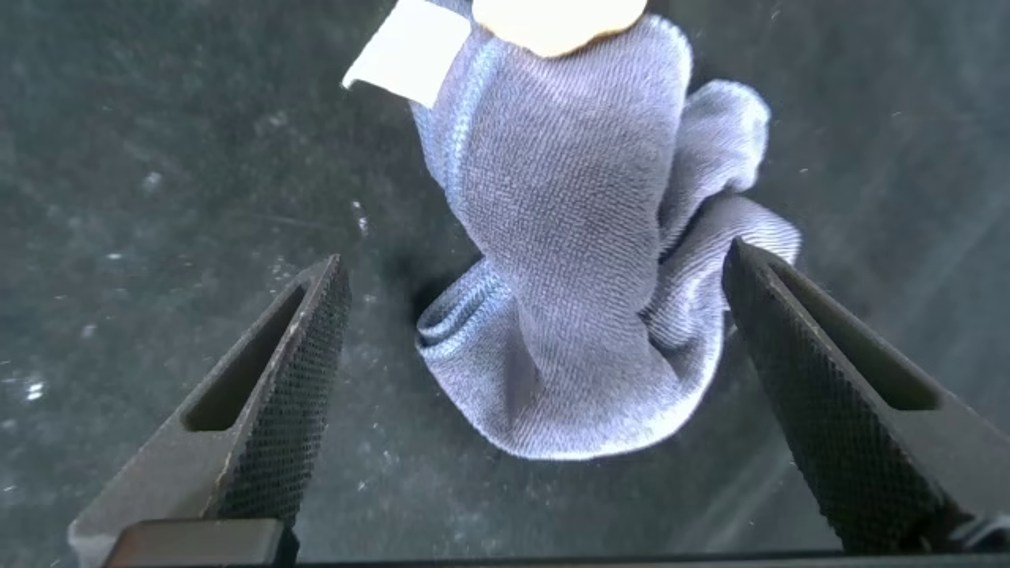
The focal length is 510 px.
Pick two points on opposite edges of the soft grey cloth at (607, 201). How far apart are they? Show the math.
Physical size ≈ 10.8 cm
Edge pixels: (604, 41), (612, 452)
Size in pixels = √((612 − 604)² + (452 − 41)²) = 411 px
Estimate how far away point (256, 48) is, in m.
0.141
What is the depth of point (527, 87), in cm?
12.4
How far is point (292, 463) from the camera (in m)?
0.083
